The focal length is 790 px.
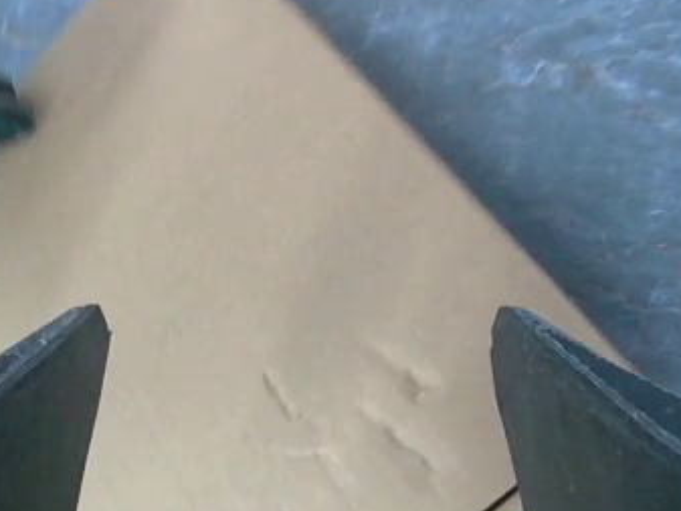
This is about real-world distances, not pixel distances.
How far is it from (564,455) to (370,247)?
5.62 inches

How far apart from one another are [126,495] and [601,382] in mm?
198

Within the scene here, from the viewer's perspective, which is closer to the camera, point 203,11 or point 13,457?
point 13,457

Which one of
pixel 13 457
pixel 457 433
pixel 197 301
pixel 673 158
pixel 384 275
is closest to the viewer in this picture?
pixel 13 457

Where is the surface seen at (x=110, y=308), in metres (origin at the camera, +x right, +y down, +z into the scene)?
(-0.082, 0.019, 0.279)

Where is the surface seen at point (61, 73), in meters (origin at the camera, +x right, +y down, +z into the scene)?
(-0.115, -0.075, 0.317)

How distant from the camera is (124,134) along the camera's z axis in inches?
11.66

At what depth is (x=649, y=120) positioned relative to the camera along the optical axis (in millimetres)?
294

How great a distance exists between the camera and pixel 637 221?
292mm

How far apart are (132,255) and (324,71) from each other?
94mm

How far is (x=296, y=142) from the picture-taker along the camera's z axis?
0.267 metres

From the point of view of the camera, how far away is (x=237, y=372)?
0.835 ft

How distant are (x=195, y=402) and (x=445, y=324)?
86 mm

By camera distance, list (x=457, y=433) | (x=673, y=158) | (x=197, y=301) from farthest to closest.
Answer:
(x=673, y=158), (x=197, y=301), (x=457, y=433)

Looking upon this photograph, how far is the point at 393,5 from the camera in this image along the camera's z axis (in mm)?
340

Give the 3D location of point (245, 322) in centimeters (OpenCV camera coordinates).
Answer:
(-3.1, 2.1, 25.8)

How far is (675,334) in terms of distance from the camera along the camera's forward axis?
0.283 meters

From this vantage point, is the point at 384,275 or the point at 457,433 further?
the point at 384,275

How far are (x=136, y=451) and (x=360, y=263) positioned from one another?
9.8 cm

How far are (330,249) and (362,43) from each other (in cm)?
12.9

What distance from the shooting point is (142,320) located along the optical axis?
27.3cm

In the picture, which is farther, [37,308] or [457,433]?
[37,308]

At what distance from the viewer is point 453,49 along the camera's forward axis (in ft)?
1.073
